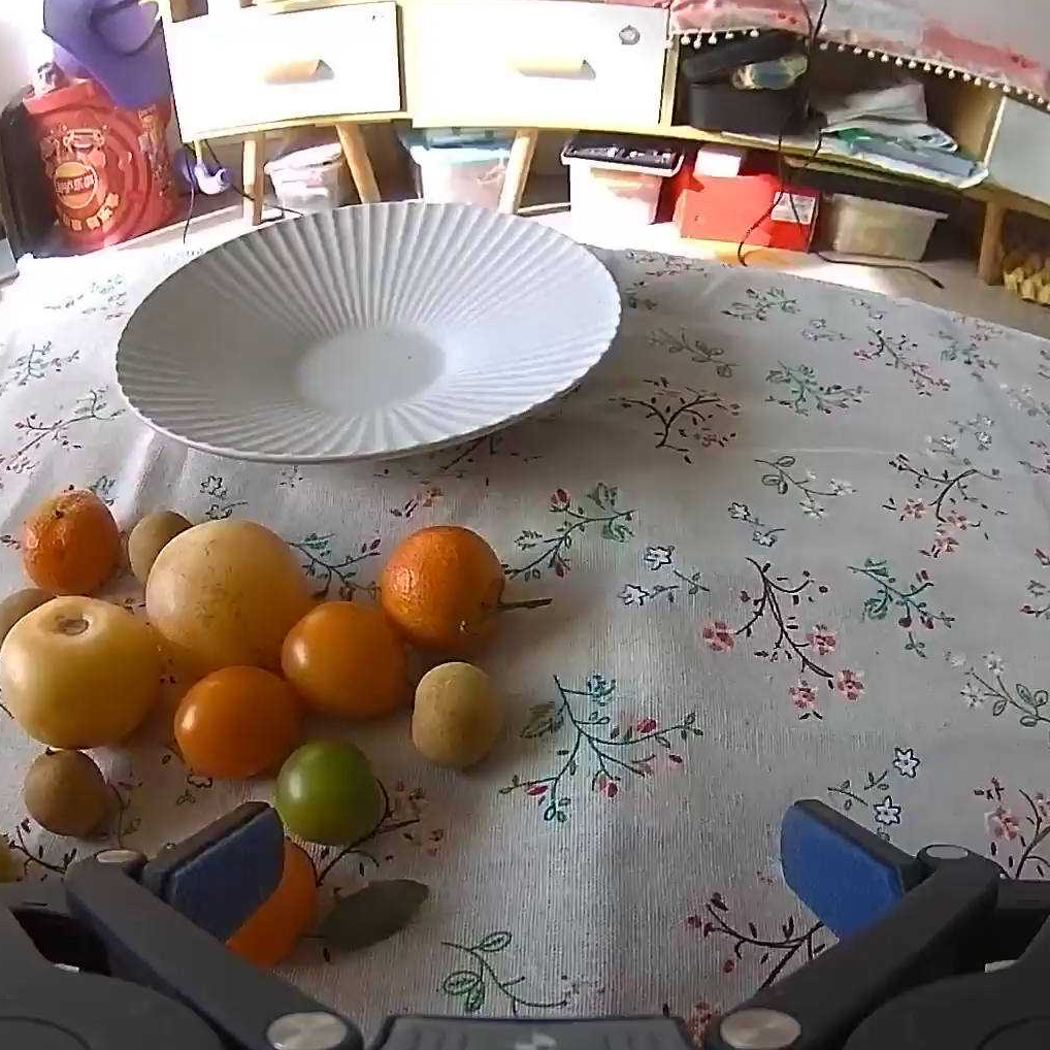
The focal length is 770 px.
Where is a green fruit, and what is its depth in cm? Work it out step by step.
Location: (329, 796)
Opposite edges: (302, 746), (350, 841)
Apparent span = √((350 - 302)² + (841 - 746)²) = 106 px
Physical span ≈ 2.7 cm
Depth = focal length × physical span / apparent span = 770 × 2.7 / 106 = 19.6 cm
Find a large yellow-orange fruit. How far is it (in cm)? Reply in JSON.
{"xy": [226, 587], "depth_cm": 19.7}
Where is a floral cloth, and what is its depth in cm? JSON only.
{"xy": [919, 568], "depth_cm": 25.4}
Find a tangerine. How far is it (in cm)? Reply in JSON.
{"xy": [237, 727], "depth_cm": 18.8}
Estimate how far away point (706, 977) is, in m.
0.167
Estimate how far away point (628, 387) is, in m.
0.305
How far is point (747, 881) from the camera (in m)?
0.182
